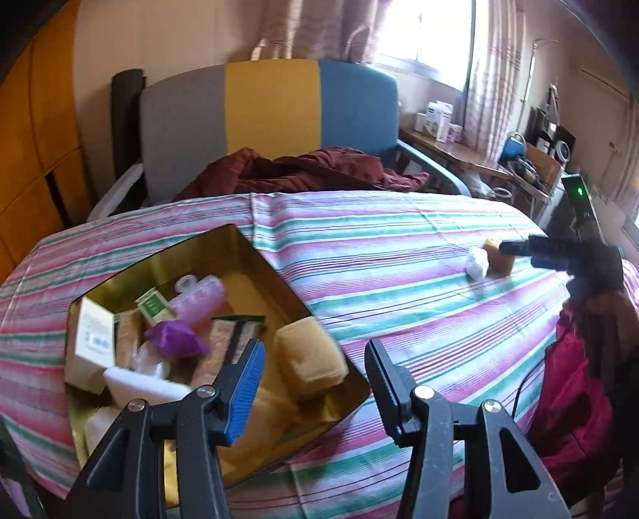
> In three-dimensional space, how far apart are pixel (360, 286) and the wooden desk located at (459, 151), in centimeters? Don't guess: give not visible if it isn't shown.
121.4
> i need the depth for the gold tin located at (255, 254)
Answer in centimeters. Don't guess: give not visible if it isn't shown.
28.8
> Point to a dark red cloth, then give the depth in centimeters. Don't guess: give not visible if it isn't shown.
(304, 167), 58.6 centimetres
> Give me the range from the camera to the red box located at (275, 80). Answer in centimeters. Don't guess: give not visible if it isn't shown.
not visible
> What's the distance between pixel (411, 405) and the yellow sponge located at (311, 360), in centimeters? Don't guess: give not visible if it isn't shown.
10.5
